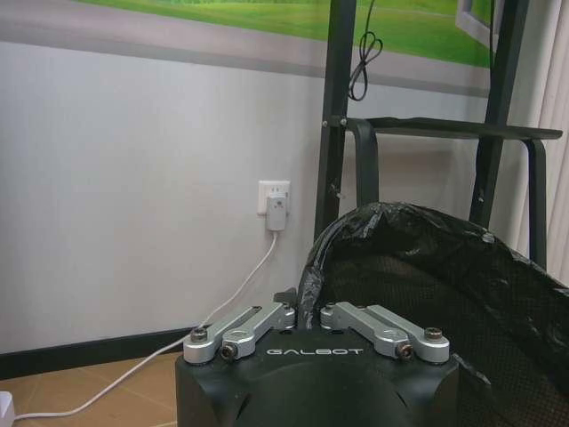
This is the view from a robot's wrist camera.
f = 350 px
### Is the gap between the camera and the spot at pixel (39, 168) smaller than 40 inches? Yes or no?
Yes.

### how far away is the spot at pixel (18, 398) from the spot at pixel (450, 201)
48 inches.

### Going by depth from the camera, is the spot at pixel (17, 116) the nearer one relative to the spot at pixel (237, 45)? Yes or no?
Yes.

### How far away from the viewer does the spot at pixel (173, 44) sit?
29 inches.

